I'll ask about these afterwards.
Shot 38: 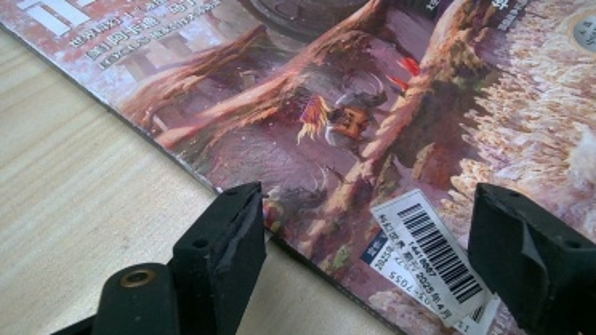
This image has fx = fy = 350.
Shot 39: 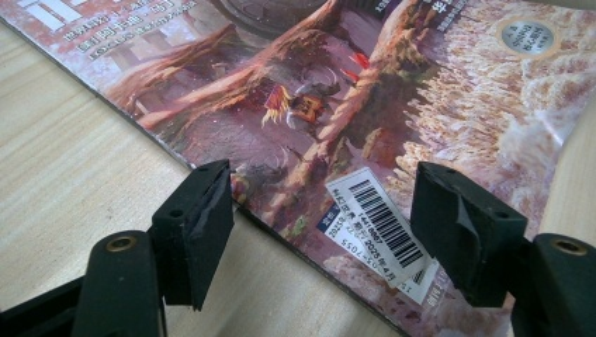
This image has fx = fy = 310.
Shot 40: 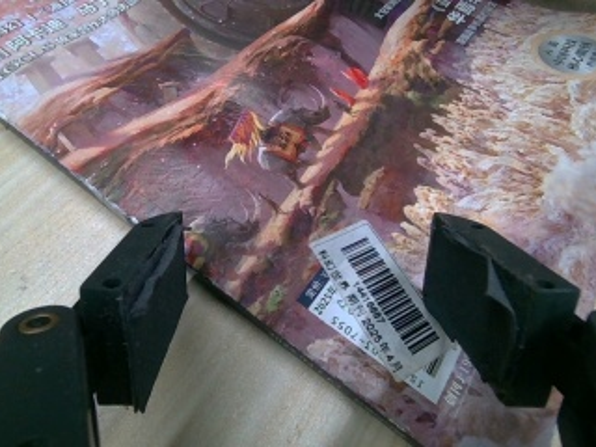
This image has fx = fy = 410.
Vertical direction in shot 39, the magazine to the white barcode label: down.
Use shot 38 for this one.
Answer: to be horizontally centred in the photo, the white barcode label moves left.
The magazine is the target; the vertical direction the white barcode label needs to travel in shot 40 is up.
